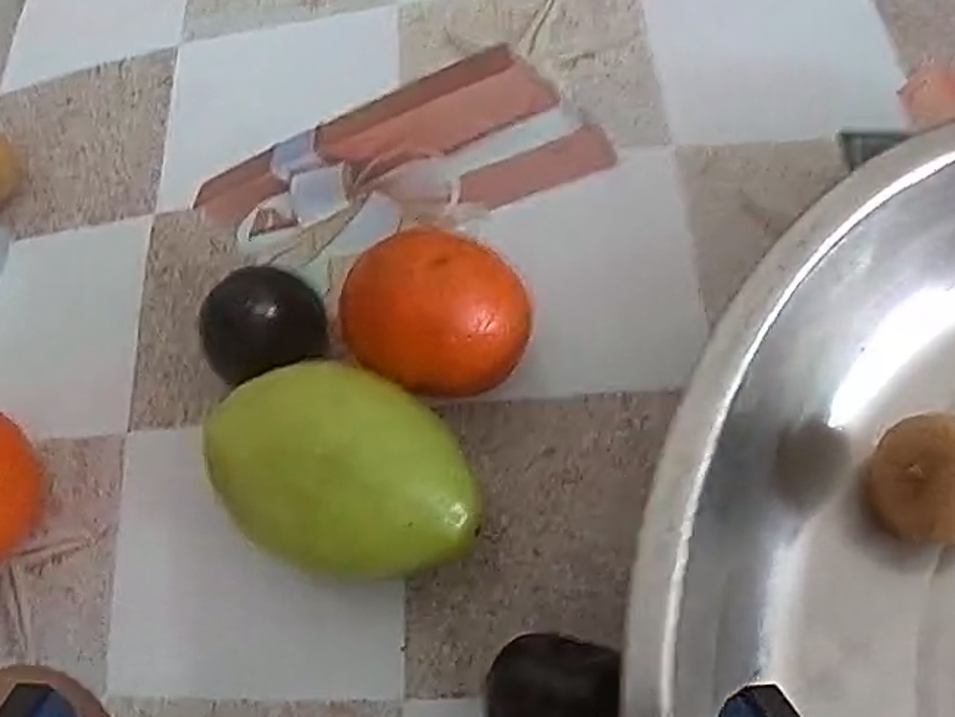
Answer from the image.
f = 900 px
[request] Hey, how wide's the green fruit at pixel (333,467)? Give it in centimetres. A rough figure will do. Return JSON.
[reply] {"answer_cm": 4}
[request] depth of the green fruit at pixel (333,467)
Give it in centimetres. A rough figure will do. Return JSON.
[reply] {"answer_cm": 16}
